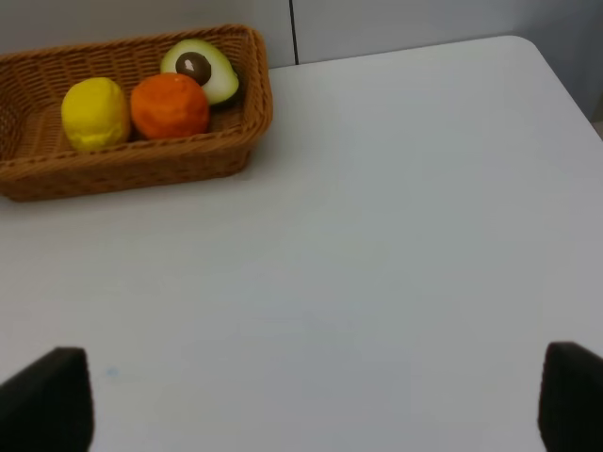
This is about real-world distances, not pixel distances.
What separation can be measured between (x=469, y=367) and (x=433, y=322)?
0.042 metres

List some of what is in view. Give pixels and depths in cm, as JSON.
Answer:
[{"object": "orange-tan basket", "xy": [122, 169], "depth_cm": 51.1}, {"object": "lemon", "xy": [94, 113], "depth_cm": 52.0}]

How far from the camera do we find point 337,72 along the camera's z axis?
2.149 feet

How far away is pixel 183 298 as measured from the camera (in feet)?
1.512

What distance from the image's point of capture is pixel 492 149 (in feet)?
1.786

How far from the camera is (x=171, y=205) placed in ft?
1.750

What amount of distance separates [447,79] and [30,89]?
1.475ft

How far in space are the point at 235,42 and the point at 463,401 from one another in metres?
0.430

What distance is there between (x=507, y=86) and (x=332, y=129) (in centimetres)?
19.3

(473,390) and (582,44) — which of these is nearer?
(473,390)

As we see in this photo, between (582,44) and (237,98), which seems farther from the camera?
(582,44)

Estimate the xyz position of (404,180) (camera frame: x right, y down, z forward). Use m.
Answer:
(0.097, -0.046, 0.527)

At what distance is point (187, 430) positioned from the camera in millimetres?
387

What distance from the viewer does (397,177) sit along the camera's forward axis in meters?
0.531

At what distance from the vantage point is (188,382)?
1.348ft

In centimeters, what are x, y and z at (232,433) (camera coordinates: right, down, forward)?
(-4.5, 13.6, 38.3)

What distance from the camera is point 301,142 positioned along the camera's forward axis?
1.892 feet

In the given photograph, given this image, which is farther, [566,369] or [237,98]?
[237,98]
